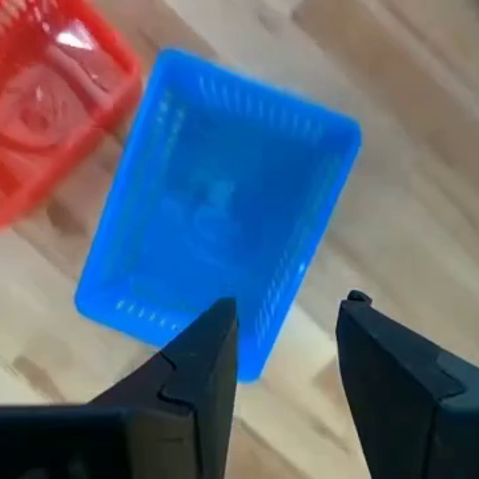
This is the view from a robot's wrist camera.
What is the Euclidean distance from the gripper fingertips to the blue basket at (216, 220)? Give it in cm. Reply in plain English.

Looks like 18.7 cm.

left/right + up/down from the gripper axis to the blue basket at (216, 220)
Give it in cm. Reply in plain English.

It's 3.3 cm left and 3.3 cm down.

